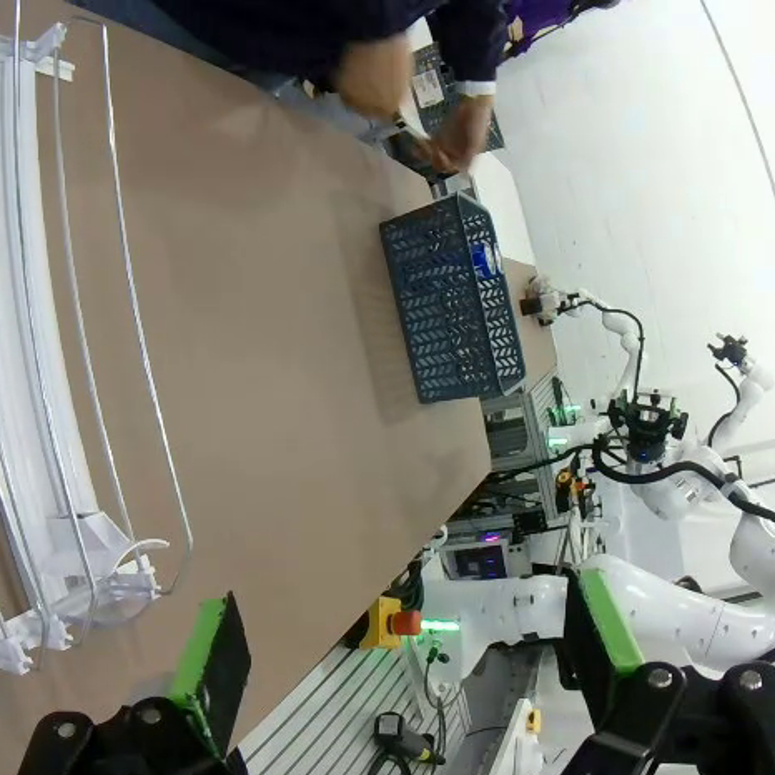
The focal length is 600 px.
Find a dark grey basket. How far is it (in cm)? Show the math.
Location: (458, 323)
Edge pixels: (431, 205), (475, 396)
Span in pixels = sqrt((475 - 431)^2 + (396 - 205)^2) = 196 px
True span: about 27.0 cm
Depth = focal length * true span / span in pixels = 600 * 27.0 / 196 = 82.7 cm
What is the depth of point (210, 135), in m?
0.511
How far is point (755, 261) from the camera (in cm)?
390.1
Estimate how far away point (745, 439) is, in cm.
415.2
